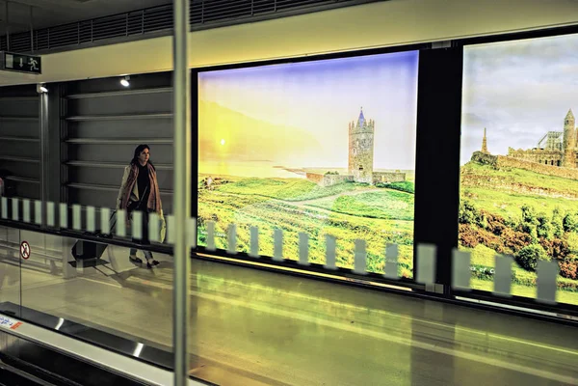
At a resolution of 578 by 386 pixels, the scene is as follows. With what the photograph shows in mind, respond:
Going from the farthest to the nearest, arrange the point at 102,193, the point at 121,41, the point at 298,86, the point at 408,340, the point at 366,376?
the point at 102,193
the point at 298,86
the point at 121,41
the point at 408,340
the point at 366,376

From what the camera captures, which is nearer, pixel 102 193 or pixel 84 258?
pixel 84 258

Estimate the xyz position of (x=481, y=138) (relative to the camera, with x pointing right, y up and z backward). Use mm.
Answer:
(1944, 550, -5426)

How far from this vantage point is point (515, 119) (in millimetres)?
5227

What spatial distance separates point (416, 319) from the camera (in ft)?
17.4

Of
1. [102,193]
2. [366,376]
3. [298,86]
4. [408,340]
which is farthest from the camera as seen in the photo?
[102,193]

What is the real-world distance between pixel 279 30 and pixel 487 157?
241cm

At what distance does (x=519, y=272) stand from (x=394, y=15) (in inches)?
107

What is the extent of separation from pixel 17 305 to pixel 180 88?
15.2ft

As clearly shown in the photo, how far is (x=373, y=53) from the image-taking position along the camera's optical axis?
6.23m

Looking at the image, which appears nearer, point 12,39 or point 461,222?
point 461,222

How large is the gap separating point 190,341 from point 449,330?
2.38 meters

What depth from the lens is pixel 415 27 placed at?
4.83 metres

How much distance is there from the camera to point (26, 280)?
561 cm

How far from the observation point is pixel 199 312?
558cm

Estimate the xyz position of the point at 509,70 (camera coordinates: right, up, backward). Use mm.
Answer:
(2159, 1195, -5262)

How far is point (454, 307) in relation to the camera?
18.6ft

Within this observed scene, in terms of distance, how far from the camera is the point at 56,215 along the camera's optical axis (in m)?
9.26

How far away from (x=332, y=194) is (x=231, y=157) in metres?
1.76

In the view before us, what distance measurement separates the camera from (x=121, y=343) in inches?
174

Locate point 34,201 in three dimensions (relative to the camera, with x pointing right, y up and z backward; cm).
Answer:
(-432, -14, -910)

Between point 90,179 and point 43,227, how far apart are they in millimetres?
1266
